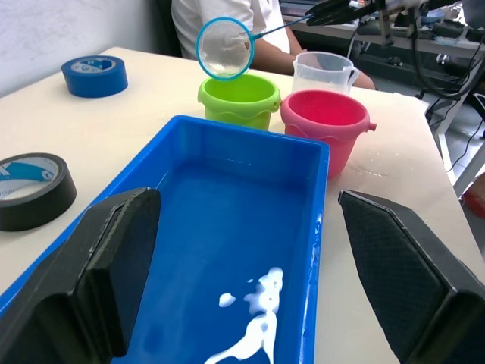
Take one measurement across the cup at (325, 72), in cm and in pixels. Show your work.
Actual span ≈ 10.4 cm
Edges: (294, 71), (358, 74)
Span in pixels = √((358 − 294)² + (74 − 71)²) = 64 px
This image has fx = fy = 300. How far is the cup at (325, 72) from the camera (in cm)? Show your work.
Depth = focal length × actual span / span in pixels = 300 × 10.4 / 64 = 48.8 cm
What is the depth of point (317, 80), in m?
0.463
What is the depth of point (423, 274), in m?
0.060
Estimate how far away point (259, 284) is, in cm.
26.1
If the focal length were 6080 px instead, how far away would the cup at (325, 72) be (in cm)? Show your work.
Depth = focal length × actual span / span in pixels = 6080 × 10.4 / 64 = 988.0 cm
